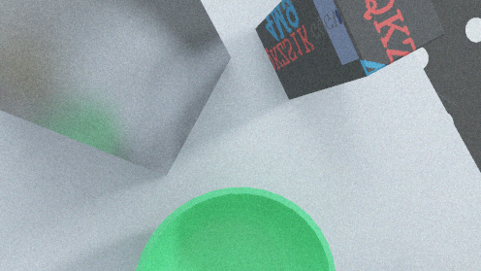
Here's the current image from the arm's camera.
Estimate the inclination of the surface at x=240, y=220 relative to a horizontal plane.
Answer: approx. 31°
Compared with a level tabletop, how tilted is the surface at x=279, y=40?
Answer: approx. 90°
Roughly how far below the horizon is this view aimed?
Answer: approx. 77°
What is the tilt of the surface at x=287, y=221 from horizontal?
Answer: approx. 59°
